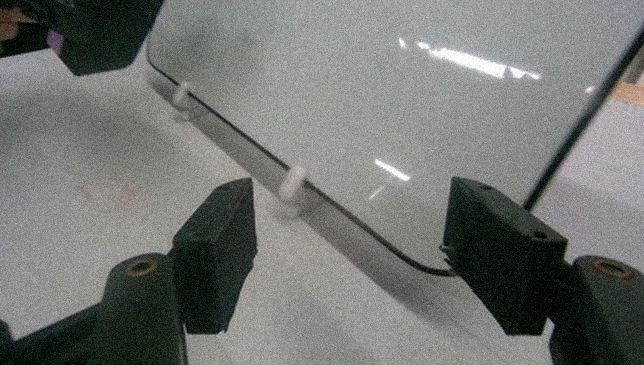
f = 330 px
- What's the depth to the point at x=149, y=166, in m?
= 0.265
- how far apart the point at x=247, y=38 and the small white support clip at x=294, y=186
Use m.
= 0.132
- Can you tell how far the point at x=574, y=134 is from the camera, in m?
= 0.126
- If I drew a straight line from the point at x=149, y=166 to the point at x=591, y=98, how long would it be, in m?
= 0.280
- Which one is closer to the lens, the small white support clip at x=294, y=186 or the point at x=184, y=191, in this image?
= small white support clip at x=294, y=186
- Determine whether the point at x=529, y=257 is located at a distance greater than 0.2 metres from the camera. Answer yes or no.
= No.
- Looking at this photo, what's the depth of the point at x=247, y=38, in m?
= 0.254
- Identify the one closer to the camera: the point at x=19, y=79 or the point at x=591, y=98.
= point at x=591, y=98
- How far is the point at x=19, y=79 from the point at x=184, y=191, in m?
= 0.329
